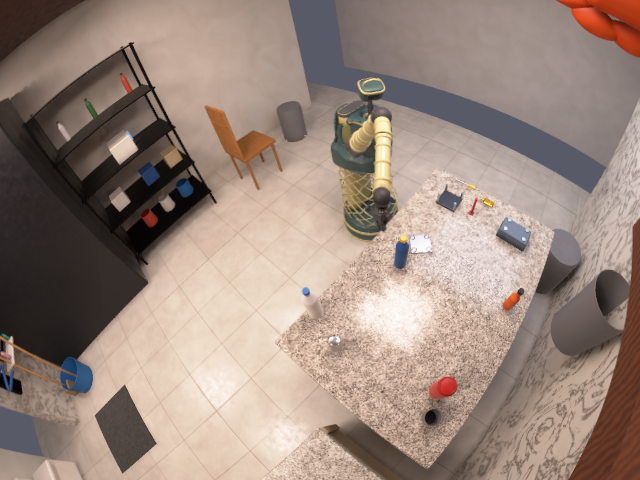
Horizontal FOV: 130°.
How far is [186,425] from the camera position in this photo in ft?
6.283

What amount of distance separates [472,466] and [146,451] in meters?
2.736

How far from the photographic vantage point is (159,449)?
5.815 ft

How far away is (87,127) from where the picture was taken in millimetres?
2036

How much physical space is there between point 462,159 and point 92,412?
5452mm

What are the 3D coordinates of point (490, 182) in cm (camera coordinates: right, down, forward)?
(207.8, -70.1, 295.3)

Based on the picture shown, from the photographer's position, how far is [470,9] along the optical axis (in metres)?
2.885

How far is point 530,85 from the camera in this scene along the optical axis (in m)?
3.098

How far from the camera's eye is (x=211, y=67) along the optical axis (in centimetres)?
298.1

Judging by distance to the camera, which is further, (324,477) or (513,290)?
(513,290)

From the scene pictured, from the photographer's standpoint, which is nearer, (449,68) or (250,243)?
(250,243)

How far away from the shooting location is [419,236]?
65.83 inches

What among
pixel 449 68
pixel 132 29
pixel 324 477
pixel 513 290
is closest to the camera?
pixel 324 477

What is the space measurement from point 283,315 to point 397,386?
1.419 m

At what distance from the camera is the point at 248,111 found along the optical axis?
149.25 inches

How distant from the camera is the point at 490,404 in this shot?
166.1 cm

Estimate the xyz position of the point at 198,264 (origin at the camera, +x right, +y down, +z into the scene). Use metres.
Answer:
(-1.356, 0.273, 2.938)

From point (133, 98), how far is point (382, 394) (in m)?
3.127

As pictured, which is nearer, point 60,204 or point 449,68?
point 60,204

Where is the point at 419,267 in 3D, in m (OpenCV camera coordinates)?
(0.580, 0.160, 1.568)

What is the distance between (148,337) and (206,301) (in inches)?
31.65

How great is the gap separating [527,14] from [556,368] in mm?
4438

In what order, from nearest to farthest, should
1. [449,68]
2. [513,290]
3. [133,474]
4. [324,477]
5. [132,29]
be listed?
1. [324,477]
2. [513,290]
3. [133,474]
4. [132,29]
5. [449,68]
